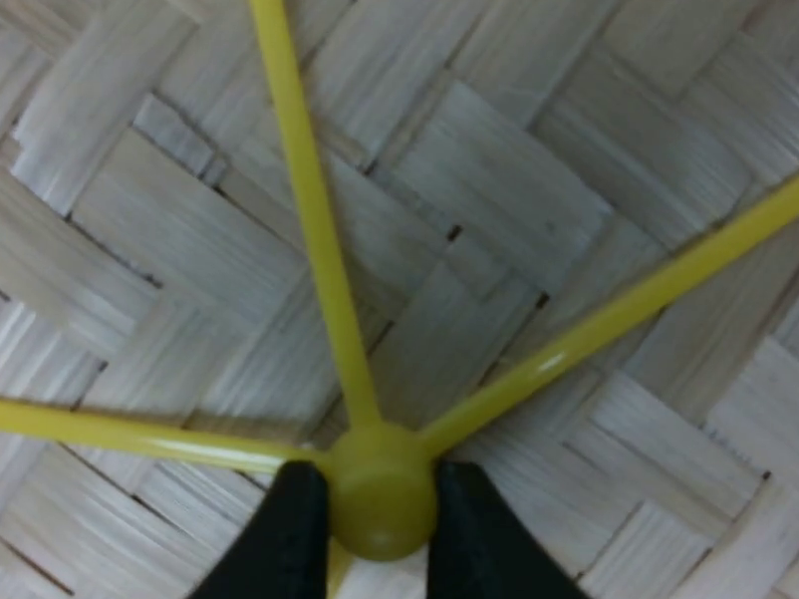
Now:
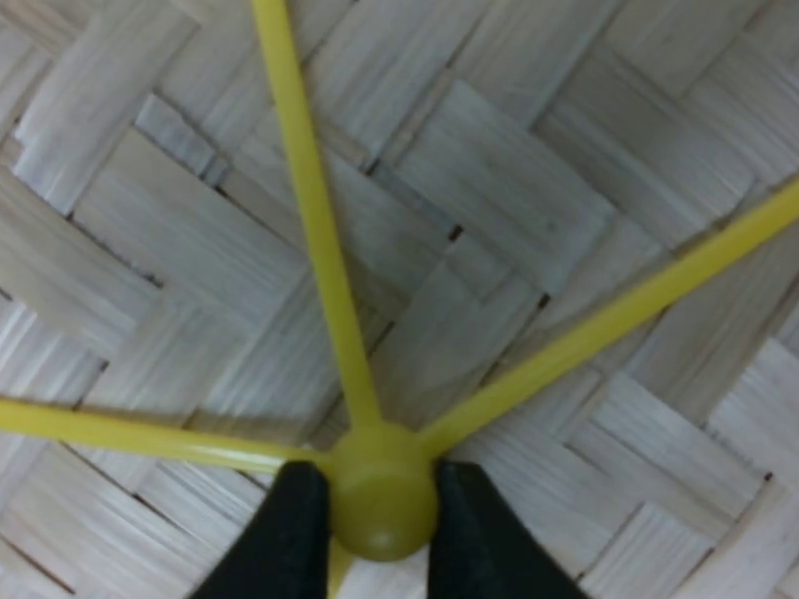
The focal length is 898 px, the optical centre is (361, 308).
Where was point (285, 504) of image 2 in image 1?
on the gripper
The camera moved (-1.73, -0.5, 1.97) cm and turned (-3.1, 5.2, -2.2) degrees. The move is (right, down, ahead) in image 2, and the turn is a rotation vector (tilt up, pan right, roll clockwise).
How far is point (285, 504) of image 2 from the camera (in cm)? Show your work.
Same point in image 1: it moves with the camera, so can't triangulate
Depth by eye ≈ 10.0 cm
